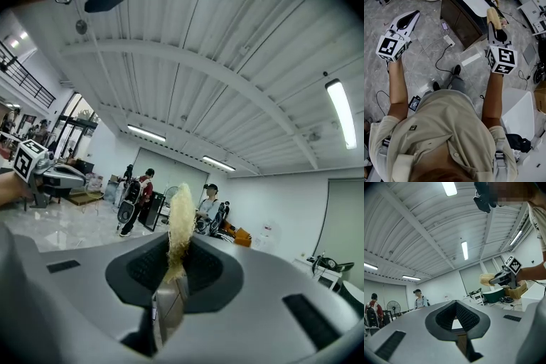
1. Estimate how far from the lens the surface at column 230, row 157 is. Answer in a sentence.
Measured from the camera, the surface at column 230, row 157 is 3.13 meters away.
2. What distance separates the surface at column 153, row 151 from the surface at column 266, row 171? Answer in a sentence.
The surface at column 153, row 151 and the surface at column 266, row 171 are 4.55 meters apart.
3. How far from the camera would you say the surface at column 153, row 151 is? Answer in a sentence.
Seen from the camera, the surface at column 153, row 151 lies at a depth of 4.68 meters.
4. What's the spatial distance between the surface at column 256, row 185 and the surface at column 257, row 205? Answer in a sentence.
The distance of the surface at column 256, row 185 from the surface at column 257, row 205 is about 0.79 meters.
5. Not the pixel distance, the real one: how far is the surface at column 259, row 153 from the surface at column 230, row 157? Answer in a sentence.
The direct distance between the surface at column 259, row 153 and the surface at column 230, row 157 works out to 0.86 meters.
6. Quick one: depth of the surface at column 266, row 171? Answer in a sentence.
The estimated depth of the surface at column 266, row 171 from the camera is 3.08 meters.
7. How far does the camera sit from the surface at column 257, row 205? Answer in a sentence.
Measured from the camera, the surface at column 257, row 205 is 3.13 meters away.
8. Is the camera more than 1 meter away from the surface at column 259, row 153? Yes or no?
yes
